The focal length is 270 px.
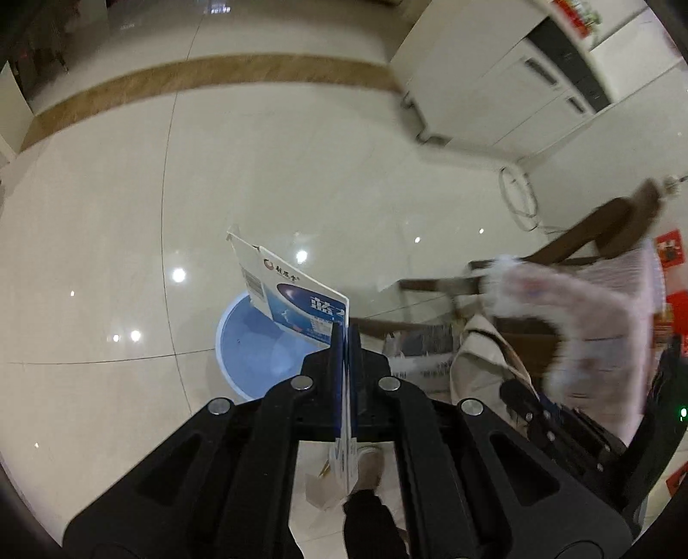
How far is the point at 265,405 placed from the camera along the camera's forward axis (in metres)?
0.07

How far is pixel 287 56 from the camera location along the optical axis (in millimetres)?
975

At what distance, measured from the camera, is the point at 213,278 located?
68.1 centimetres

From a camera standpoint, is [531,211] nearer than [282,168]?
No

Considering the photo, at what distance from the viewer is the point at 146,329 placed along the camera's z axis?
0.58 metres

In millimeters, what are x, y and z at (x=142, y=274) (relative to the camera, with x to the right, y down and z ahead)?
(-590, 28, 604)

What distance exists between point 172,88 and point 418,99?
1.10m

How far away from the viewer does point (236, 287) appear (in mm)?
699

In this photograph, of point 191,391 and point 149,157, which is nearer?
point 191,391

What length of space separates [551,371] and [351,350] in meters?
0.26

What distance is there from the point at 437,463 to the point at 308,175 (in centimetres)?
89.4

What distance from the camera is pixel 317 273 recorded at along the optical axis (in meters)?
0.79

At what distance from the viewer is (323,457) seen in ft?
2.17

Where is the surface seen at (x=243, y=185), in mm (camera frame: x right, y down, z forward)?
(-323, -251, 769)

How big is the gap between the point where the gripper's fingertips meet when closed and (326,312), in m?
0.03

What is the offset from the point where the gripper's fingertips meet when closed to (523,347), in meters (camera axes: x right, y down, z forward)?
(0.240, 0.076, 0.157)

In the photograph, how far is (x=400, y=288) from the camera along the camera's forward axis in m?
0.87

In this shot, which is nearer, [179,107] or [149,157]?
[149,157]

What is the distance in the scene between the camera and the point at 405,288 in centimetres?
85.2

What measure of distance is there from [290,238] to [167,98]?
2.669 feet

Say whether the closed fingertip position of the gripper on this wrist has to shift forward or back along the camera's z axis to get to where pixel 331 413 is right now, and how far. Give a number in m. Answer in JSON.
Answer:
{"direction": "back", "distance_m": 0.059}

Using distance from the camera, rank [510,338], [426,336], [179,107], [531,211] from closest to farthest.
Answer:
[426,336] → [510,338] → [179,107] → [531,211]

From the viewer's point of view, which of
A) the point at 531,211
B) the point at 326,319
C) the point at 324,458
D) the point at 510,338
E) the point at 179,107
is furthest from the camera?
the point at 531,211

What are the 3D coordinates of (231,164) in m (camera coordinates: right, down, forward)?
(-0.374, -0.333, 0.771)

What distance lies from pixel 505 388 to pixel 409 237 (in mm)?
815

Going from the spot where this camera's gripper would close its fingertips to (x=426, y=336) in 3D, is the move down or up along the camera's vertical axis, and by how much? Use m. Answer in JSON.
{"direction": "down", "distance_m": 0.026}

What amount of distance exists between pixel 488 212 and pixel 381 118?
2.204ft
